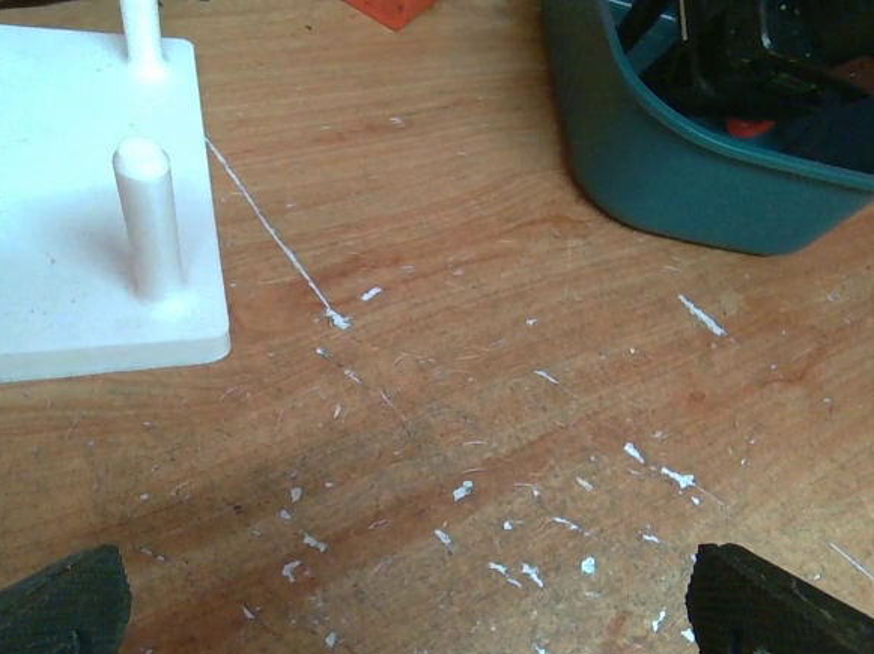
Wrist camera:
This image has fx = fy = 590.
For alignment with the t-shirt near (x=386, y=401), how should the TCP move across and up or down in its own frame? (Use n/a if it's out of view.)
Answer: n/a
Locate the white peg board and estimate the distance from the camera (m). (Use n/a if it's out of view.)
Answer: (x=47, y=224), 0.20 m
